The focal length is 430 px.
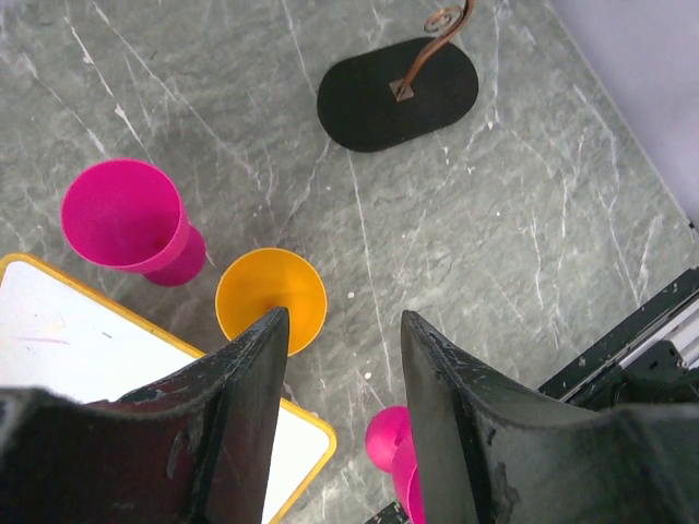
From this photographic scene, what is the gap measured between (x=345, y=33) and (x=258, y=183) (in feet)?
0.771

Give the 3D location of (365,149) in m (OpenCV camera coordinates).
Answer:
(0.021, -0.142, 0.524)

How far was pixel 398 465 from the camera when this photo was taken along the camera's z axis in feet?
1.169

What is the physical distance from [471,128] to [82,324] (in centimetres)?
49.5

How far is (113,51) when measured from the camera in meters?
0.490

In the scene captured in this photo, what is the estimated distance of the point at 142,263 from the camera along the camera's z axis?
0.310 metres

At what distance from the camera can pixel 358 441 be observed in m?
0.481

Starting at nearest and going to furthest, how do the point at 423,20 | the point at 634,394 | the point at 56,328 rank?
the point at 56,328 < the point at 634,394 < the point at 423,20

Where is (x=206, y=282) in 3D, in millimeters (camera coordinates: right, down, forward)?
(-157, 19, 474)

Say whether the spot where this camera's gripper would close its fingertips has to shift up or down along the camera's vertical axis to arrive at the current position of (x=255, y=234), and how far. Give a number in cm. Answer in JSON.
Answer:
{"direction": "up", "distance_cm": 5.4}

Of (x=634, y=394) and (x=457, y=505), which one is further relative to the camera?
(x=634, y=394)

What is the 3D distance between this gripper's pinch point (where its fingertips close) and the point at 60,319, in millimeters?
293

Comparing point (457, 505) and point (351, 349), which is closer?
point (457, 505)

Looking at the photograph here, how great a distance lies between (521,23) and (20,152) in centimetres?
66.1

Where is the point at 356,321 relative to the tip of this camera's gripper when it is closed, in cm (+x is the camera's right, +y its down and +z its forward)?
(0.8, 4.7, 35.0)

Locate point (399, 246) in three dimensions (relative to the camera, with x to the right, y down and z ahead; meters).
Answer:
(0.062, -0.023, 0.523)

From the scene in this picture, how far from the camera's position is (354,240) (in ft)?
1.683

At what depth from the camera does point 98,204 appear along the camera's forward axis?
0.337m

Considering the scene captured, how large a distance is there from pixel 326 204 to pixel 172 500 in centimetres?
46.3

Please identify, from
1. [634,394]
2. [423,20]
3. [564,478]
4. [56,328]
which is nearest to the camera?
[564,478]

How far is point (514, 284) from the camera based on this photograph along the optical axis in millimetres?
546

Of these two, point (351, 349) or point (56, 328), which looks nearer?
point (56, 328)

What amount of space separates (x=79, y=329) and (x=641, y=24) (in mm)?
753

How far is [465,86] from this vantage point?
555mm

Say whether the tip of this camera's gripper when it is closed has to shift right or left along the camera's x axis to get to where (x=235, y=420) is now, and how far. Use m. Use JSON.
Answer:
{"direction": "left", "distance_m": 0.024}

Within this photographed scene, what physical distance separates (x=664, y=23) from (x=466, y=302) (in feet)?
1.466

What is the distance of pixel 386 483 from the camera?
48.0cm
